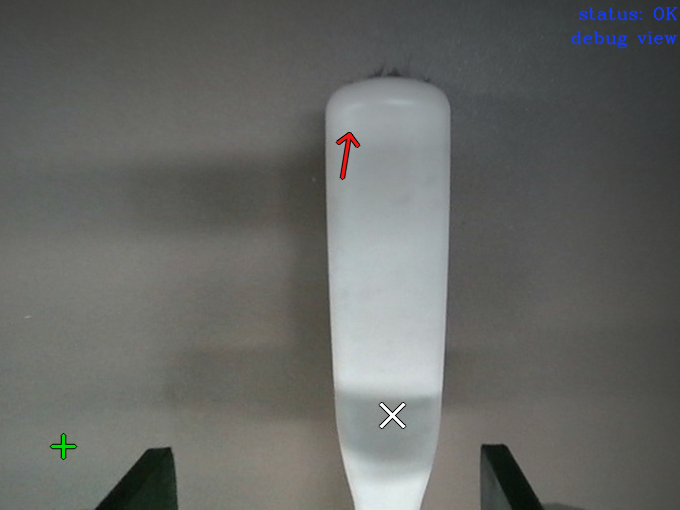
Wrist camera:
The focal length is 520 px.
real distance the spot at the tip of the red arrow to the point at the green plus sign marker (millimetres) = 215
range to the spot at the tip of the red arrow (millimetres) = 155
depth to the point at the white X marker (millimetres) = 174
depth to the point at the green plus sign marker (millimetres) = 255
